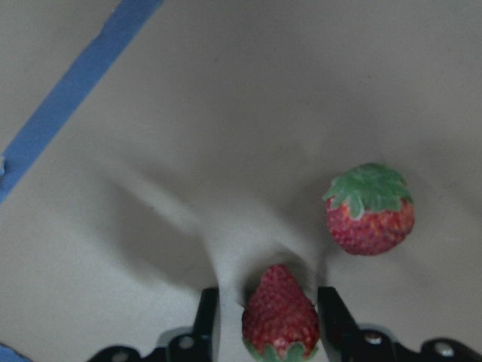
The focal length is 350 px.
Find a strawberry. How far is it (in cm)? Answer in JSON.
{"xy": [280, 318], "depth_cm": 13.3}
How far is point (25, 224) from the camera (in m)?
0.13
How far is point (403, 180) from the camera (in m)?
0.13
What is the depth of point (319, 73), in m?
0.13
